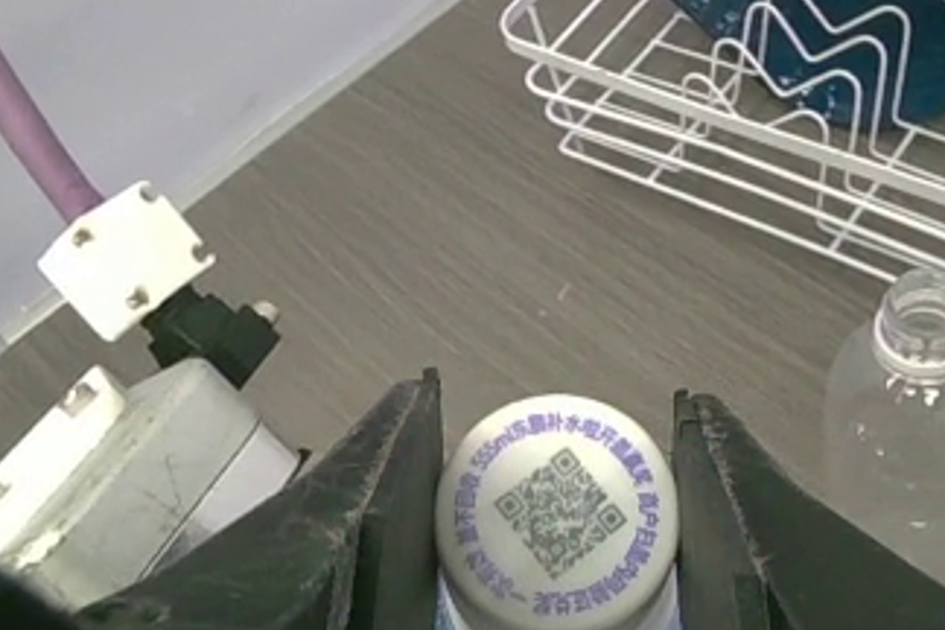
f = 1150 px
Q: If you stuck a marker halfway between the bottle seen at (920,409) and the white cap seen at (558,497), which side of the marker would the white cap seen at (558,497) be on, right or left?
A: left
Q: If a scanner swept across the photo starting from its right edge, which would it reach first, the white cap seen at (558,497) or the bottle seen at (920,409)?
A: the bottle
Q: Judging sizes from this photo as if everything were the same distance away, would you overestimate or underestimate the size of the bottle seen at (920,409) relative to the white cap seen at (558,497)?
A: underestimate
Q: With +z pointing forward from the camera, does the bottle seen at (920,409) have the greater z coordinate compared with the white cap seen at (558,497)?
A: yes
